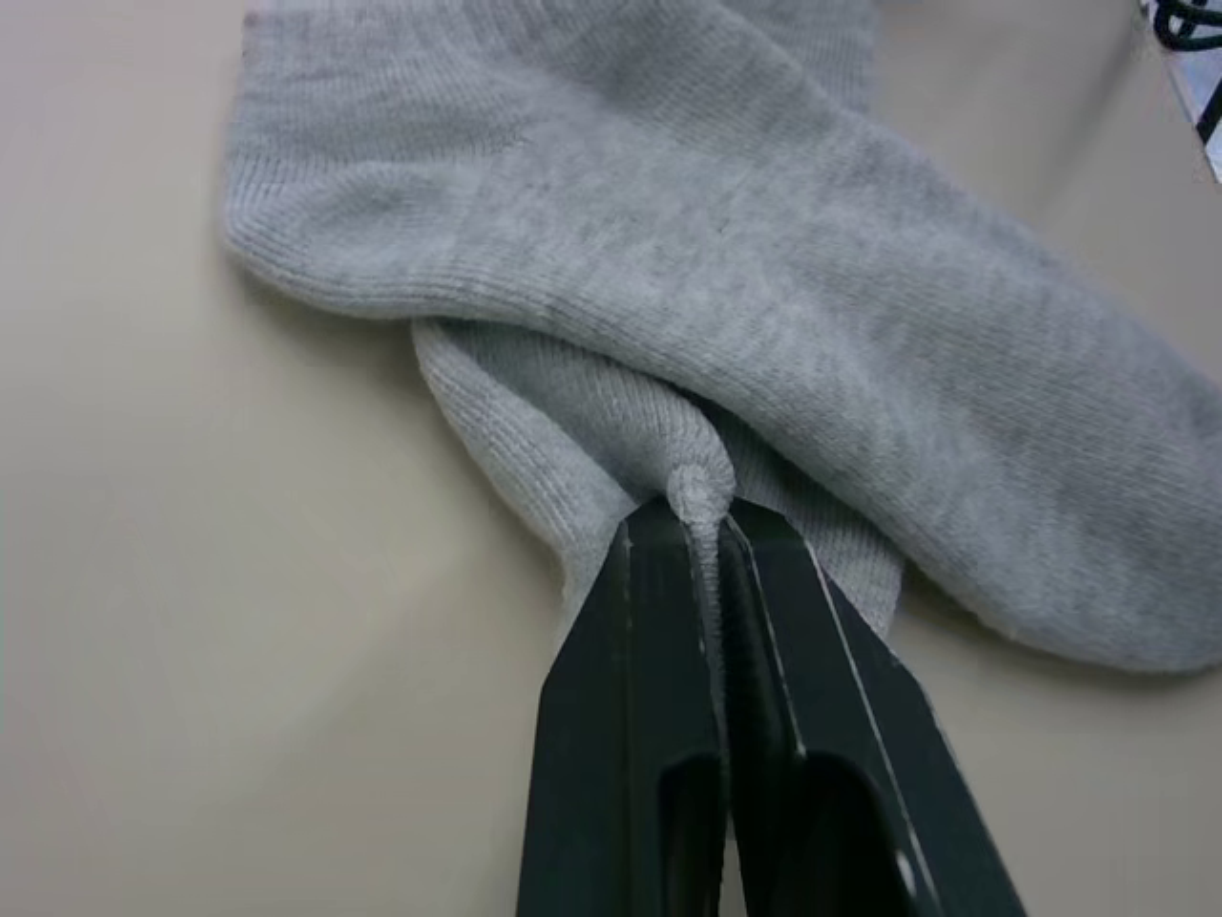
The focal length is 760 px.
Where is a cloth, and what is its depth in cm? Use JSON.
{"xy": [680, 281], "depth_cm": 10.0}
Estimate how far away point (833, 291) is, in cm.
10.7
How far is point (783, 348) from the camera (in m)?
0.095
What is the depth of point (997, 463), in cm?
10.4
